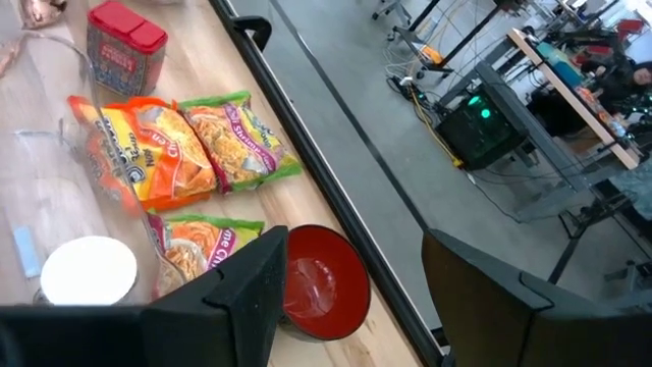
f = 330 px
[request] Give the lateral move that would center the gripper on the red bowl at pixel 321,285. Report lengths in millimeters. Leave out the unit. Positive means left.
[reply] 16
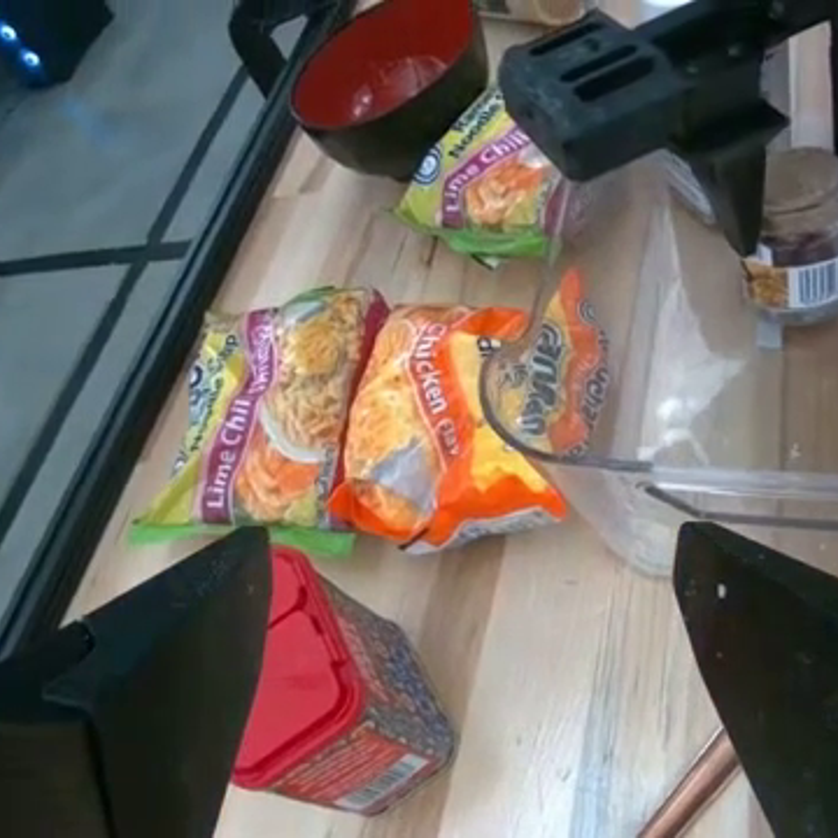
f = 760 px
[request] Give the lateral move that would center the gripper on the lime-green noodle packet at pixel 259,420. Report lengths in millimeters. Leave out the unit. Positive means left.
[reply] 82
